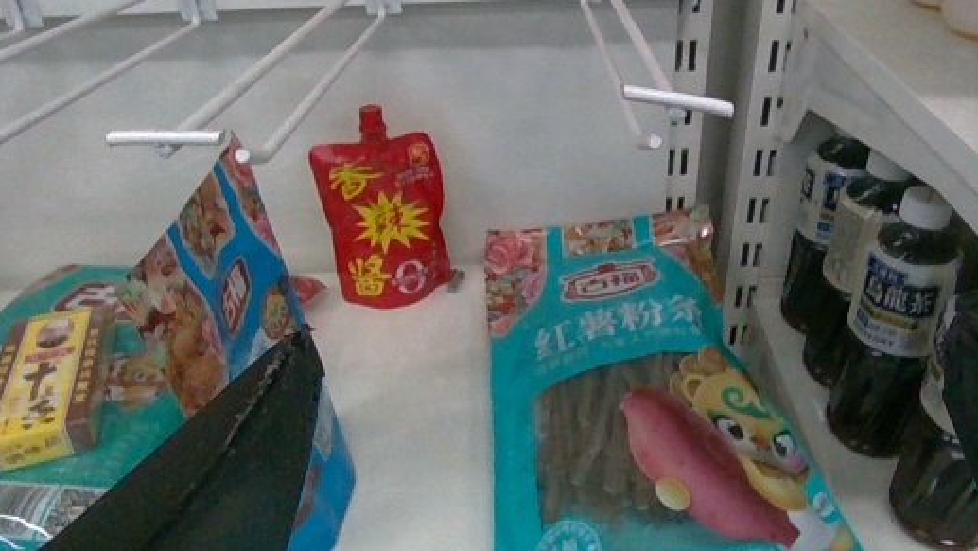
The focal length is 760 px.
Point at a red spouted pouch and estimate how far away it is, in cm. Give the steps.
Position in the image: (379, 182)
Endpoints: (327, 219), (443, 191)
Apparent span = √((443 - 327)² + (219 - 191)²) = 119 px
Actual span ≈ 9.4 cm
Distance = focal length × actual span / apparent span = 760 × 9.4 / 119 = 60.0 cm
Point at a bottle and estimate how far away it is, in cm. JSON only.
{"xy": [908, 277], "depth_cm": 48.2}
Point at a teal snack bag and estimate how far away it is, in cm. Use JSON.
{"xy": [661, 497], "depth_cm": 41.5}
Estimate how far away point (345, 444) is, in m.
0.486
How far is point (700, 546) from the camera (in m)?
0.393
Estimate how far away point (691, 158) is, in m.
0.670
